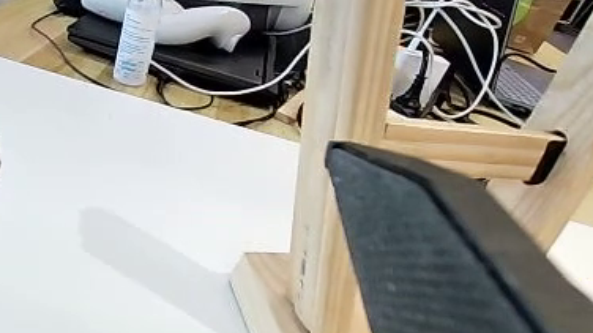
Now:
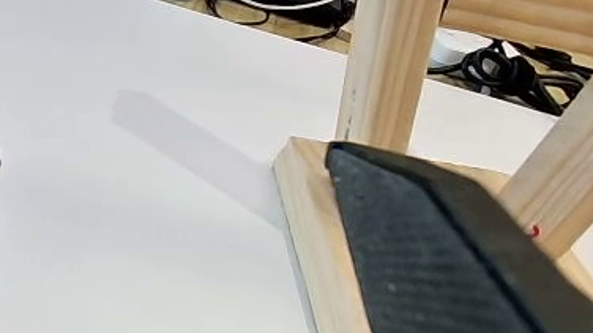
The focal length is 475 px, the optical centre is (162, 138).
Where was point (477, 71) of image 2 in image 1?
hidden
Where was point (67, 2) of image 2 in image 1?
[23, 94]
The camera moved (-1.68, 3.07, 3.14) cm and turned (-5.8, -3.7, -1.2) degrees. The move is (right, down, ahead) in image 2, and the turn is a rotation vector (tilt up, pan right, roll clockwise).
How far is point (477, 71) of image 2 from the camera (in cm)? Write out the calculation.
In image 1: hidden, so can't triangulate
Depth ≈ 44.5 cm
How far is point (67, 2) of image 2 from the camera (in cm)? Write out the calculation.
In image 1: (23, 94)
Lens distortion: small
With the camera's turn undone = (23, 94) rotated by (5.8, 3.7, 1.2) degrees = (55, 43)
Parallax in y = 43 − 2 = 41 px
Pixels from centre = 43 − 138 = -95 px
Depth = (focal length × move down − pixels from centre × move ahead) / parallax = (475 × 3.07 − (-95) × 3.14) / 41 = (1458.25 − (-298.3)) / 41 = 1756.55 / 41 = 42.8 cm
